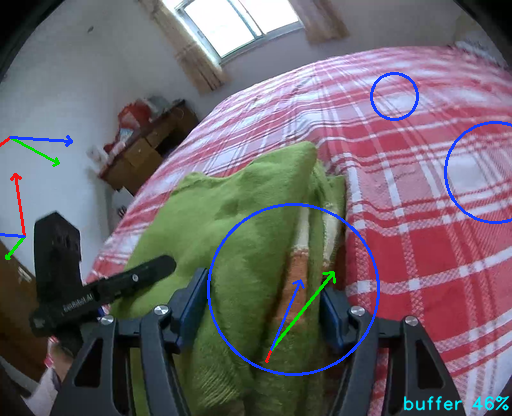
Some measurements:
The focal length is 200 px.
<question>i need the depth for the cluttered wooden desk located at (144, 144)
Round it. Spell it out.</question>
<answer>Five feet.</answer>
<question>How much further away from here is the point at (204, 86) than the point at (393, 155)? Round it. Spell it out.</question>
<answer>Five feet.</answer>
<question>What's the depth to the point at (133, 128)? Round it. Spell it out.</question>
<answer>Five feet.</answer>
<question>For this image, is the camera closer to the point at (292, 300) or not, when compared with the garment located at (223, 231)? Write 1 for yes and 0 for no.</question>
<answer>1</answer>
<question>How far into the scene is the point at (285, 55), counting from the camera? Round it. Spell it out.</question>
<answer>Five feet.</answer>
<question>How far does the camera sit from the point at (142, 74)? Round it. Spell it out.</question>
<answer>Five feet.</answer>
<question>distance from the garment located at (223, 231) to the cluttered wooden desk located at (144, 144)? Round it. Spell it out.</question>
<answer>Six feet.</answer>
